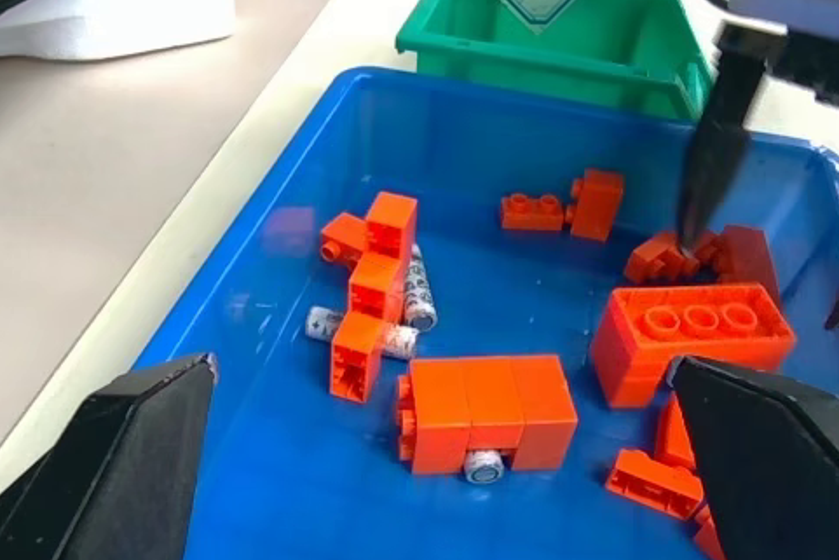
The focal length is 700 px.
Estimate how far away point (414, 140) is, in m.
0.345
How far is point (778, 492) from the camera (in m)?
0.076
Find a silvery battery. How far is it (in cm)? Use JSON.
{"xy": [421, 316], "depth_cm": 29.1}
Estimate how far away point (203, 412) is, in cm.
9.6
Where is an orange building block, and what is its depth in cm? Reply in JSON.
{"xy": [731, 323], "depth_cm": 24.6}
